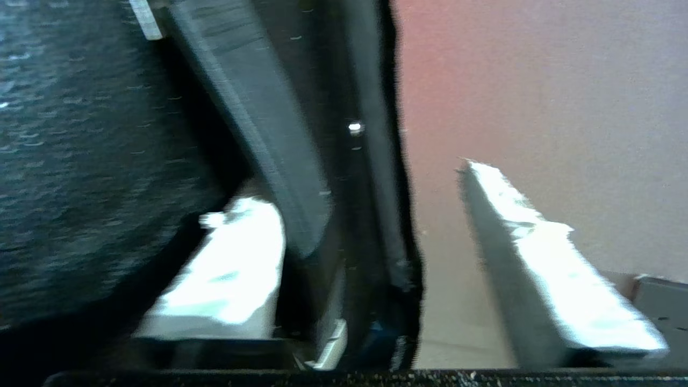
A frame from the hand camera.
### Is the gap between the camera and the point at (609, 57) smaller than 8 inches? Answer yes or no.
no

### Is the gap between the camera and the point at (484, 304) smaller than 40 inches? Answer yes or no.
yes

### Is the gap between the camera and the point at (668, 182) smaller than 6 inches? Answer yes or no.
no

